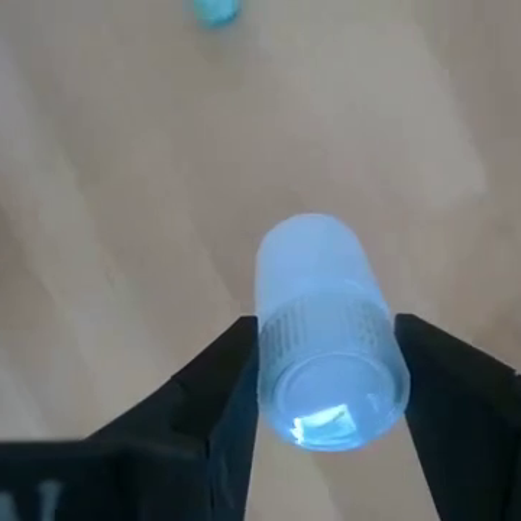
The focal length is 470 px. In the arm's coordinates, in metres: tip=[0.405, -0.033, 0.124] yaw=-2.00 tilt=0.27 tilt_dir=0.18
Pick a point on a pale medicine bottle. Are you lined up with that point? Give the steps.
Pale medicine bottle: pixel (316, 333)
Going straight down, the gripper lands at: (329, 336)
Offset right in the picture ≈ -0.002 m
Offset up in the picture ≈ 0.005 m
Picture right, in the arm's axes = (cos(yaw), sin(yaw)) = (cos(-2.00), sin(-2.00)) = (-0.416, -0.909)
Picture up, in the arm's axes = (-sin(yaw), cos(yaw)) = (0.909, -0.416)
Move = offset right × picture right + offset up × picture up = -0.002 × (-0.416, -0.909) + 0.005 × (0.909, -0.416) = (0.005, 0.000) m
Target = tip + move = (0.405, -0.033) + (0.005, 0.000) = (0.410, -0.033) m
Length of the move = √(0.005² + 0.000²) = 0.005 m
Lined up (within 0.02 m)? 0.005 < 0.02, so yes
